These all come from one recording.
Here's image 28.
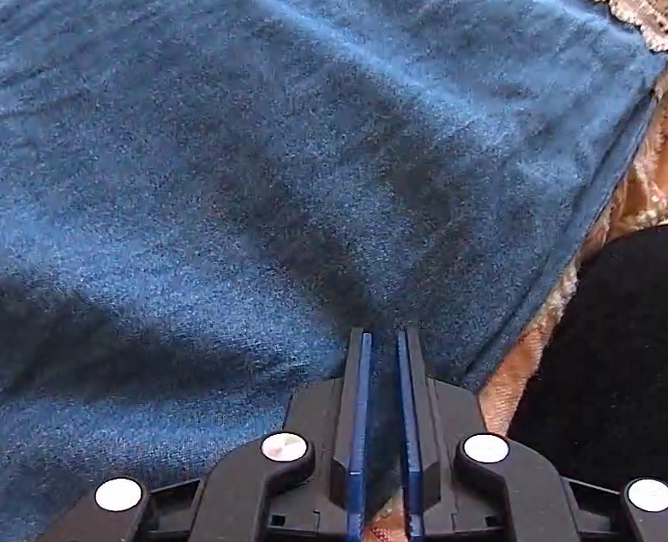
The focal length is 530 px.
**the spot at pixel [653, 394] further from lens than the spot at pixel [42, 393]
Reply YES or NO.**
YES.

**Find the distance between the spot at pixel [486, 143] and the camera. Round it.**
14 centimetres.

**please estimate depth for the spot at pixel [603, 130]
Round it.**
16 centimetres.

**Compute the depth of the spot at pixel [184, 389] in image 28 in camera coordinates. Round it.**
11 centimetres.

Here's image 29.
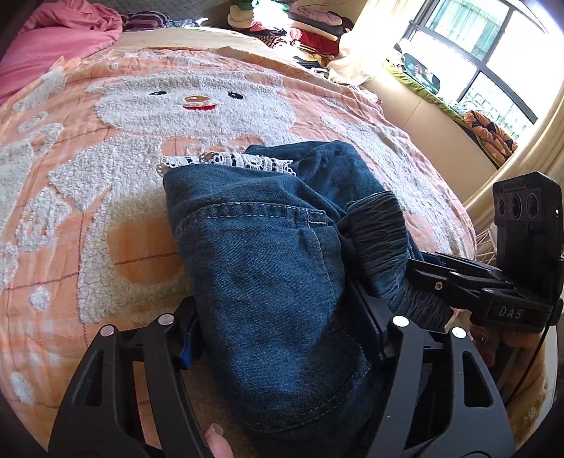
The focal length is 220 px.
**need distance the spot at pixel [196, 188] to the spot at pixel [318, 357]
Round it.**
9 centimetres.

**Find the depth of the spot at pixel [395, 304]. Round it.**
10 centimetres.

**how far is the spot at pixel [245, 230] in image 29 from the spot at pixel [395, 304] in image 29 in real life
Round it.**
9 centimetres.

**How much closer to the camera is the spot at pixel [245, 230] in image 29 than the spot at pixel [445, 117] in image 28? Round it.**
5 centimetres.

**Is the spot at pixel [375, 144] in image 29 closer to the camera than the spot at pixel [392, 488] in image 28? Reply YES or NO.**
NO.

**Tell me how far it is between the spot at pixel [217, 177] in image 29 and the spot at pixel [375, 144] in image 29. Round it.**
32 centimetres.

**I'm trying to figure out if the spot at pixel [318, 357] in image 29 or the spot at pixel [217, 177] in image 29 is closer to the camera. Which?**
The spot at pixel [318, 357] in image 29.

